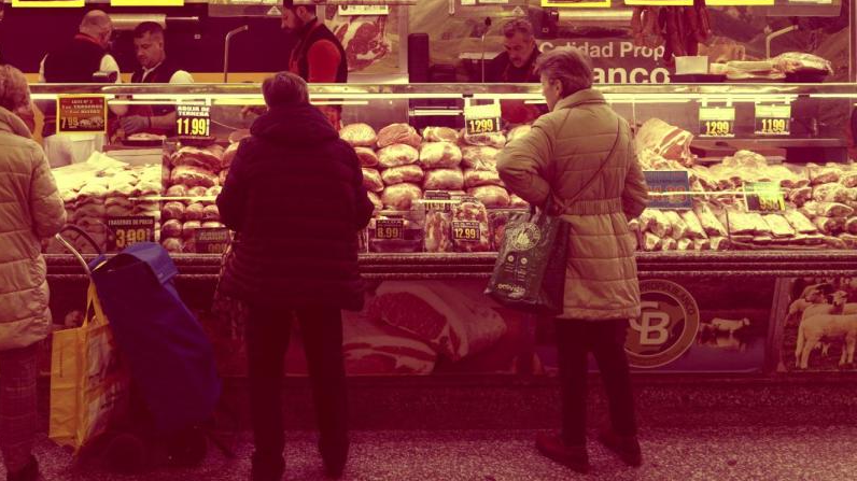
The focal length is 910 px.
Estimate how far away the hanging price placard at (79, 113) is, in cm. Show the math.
Opposite edges: (57, 113), (107, 113)
Real size: about 23.8 cm
Size in the image = 107 - 57 = 50 px
Depth = focal length * real size / size in the image = 910 * 23.8 / 50 = 433.2 cm
